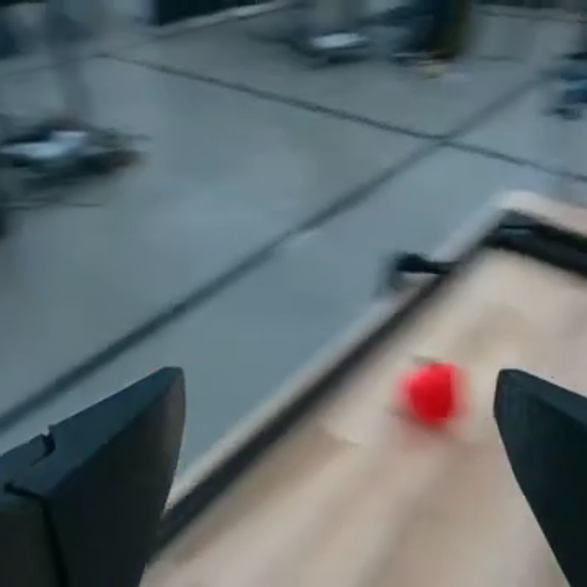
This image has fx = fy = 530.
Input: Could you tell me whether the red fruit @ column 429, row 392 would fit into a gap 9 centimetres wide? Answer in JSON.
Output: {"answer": true}
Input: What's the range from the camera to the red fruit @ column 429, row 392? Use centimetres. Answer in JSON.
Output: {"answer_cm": 47.7}
